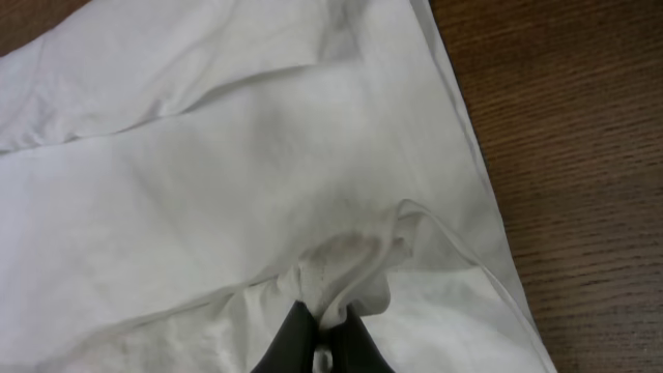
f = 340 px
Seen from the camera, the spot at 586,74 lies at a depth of 12.0cm.
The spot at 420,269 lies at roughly 13.8cm from the camera.
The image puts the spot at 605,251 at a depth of 12.7cm.
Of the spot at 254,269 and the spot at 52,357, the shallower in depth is the spot at 254,269.
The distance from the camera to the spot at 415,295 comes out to 14.0cm.
